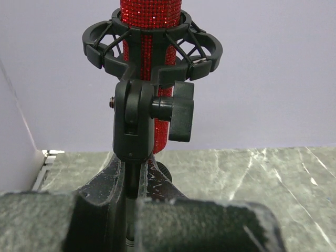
The z-distance from the camera to the black shock mount @ x=152, y=48 is 13.6 cm.
Seen from the camera, the surface at x=211, y=36 lies at a depth of 15.1 cm.
From the viewpoint of this photo, the surface at x=260, y=47 is 37.9 cm away.
